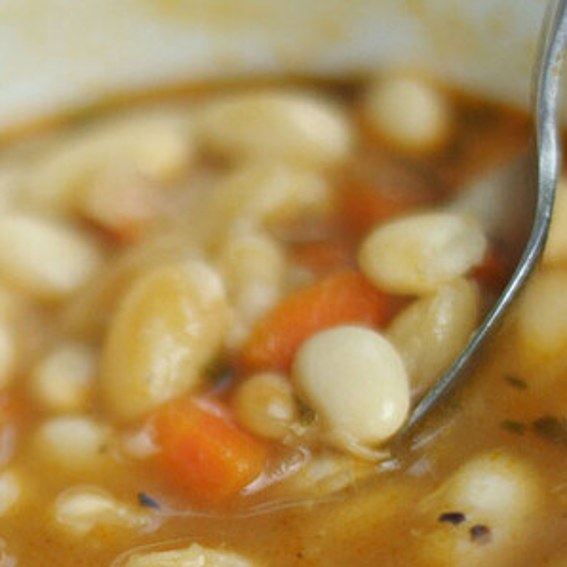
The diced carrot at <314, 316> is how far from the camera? Around 22.4 cm.
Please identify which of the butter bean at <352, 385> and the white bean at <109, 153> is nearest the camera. The butter bean is closest.
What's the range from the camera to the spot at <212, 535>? I'd estimate 20.7 cm.
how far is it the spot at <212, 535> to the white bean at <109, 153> ~5.5 cm
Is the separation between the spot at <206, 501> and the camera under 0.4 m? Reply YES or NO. YES
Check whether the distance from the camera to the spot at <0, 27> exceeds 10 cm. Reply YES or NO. YES
